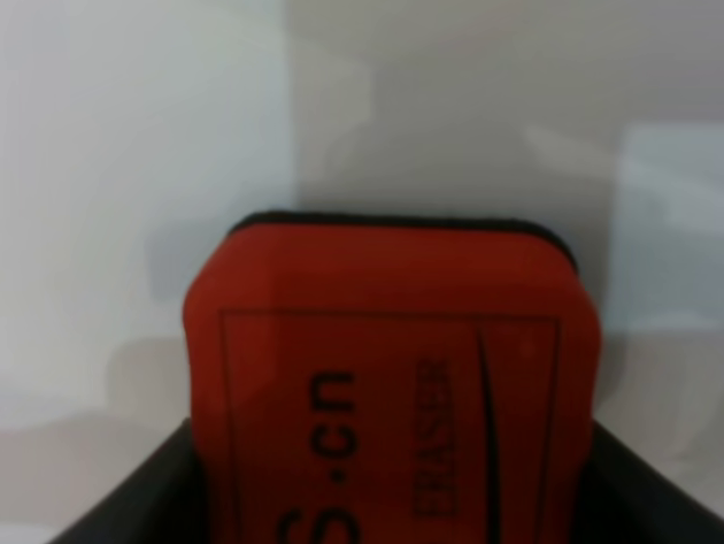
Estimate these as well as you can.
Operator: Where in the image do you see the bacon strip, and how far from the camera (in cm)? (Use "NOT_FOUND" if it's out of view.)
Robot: NOT_FOUND
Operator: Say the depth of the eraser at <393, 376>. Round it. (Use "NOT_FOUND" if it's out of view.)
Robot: about 9 cm
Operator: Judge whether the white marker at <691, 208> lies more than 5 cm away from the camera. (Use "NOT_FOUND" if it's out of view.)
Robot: NOT_FOUND
